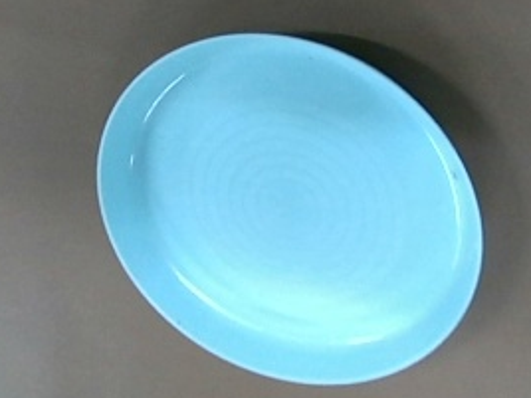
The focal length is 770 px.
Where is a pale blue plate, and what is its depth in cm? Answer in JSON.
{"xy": [294, 214], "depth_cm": 36.3}
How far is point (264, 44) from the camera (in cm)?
31.8
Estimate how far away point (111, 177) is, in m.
0.373
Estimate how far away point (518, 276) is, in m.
0.341
